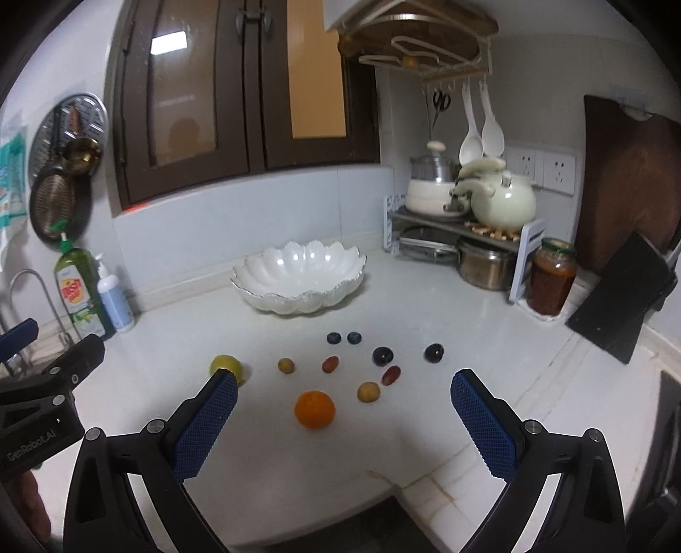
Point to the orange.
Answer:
[315, 409]

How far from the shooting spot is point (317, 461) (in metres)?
0.235

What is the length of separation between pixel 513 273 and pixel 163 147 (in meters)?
0.900

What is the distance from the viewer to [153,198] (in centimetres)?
50.2

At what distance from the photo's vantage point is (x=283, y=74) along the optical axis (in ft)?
1.678

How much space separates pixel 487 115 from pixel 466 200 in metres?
0.227

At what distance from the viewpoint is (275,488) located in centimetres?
20.4

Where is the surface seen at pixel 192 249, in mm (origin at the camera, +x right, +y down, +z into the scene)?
(-367, -104, 553)

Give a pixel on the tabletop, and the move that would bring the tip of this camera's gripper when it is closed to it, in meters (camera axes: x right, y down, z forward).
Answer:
(425, 425), offset (0.093, 0.118, 0.137)

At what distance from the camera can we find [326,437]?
26.2 cm

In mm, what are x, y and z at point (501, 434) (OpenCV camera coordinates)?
(51, 47, 65)

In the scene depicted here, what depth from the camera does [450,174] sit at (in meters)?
0.548

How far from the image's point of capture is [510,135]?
472mm

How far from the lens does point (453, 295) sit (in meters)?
0.526

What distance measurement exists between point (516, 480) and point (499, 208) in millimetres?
536

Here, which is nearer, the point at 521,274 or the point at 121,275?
the point at 521,274

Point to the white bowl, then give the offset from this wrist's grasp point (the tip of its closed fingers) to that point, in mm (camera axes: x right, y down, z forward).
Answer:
(297,277), offset (-112, -72, 493)

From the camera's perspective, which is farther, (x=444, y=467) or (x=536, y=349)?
(x=536, y=349)

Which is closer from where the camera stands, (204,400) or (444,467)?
(204,400)

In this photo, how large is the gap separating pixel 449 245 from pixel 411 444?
0.492 meters
